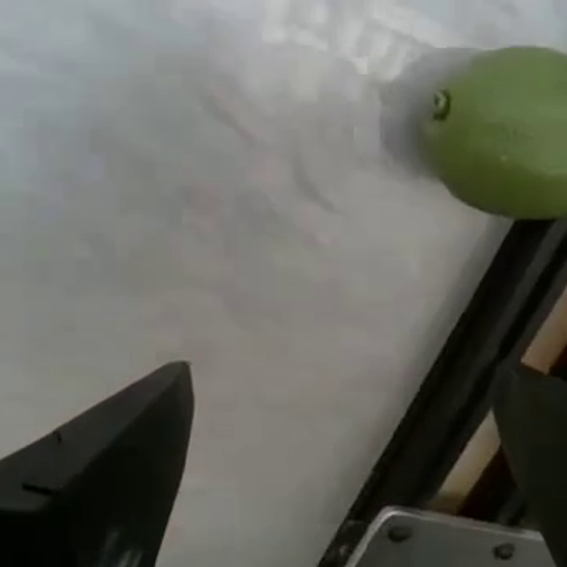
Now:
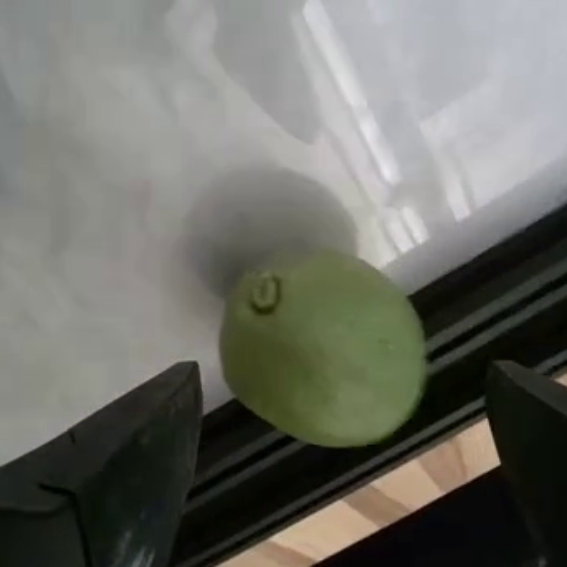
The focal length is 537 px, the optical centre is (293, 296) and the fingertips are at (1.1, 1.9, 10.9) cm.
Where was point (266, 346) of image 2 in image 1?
[457, 136]
